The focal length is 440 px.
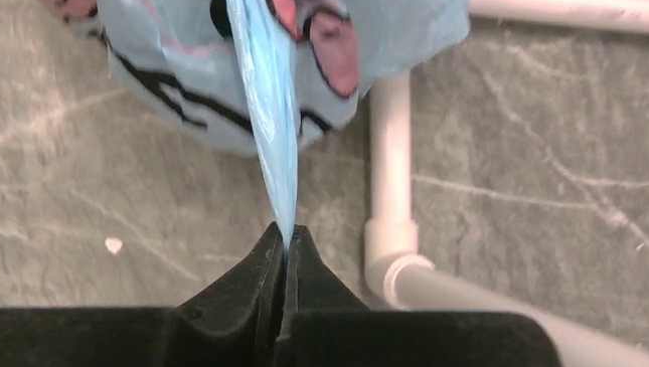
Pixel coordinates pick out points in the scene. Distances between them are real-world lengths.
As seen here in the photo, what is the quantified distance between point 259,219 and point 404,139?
0.106 m

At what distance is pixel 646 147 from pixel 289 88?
13.64 inches

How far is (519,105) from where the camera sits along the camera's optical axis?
32.5cm

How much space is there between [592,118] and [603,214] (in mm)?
74

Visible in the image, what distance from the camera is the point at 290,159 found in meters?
0.128

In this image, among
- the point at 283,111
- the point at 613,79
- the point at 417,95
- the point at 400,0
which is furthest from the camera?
the point at 613,79

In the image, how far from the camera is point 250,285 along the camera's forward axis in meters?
0.092

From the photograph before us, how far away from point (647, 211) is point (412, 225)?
214 millimetres

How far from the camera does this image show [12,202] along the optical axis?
0.806 ft

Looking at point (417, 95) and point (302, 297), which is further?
point (417, 95)

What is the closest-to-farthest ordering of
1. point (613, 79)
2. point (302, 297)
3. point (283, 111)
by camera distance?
point (302, 297) < point (283, 111) < point (613, 79)

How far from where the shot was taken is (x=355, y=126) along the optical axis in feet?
0.967

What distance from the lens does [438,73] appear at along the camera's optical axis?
30.9 centimetres

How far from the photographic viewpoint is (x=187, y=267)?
0.269 m

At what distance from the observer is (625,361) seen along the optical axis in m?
0.121

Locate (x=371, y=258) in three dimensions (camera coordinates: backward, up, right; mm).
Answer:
(-273, -47, 29)

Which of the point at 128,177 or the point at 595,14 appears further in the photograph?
the point at 595,14

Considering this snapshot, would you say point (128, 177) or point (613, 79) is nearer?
point (128, 177)

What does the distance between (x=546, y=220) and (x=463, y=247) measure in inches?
2.79

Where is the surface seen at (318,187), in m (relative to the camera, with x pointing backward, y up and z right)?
(-0.289, -0.003, -0.004)

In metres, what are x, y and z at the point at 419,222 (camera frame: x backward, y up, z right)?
(-0.306, -0.027, 0.065)

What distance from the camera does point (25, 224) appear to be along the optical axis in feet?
0.811

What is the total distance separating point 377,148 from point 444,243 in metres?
0.087
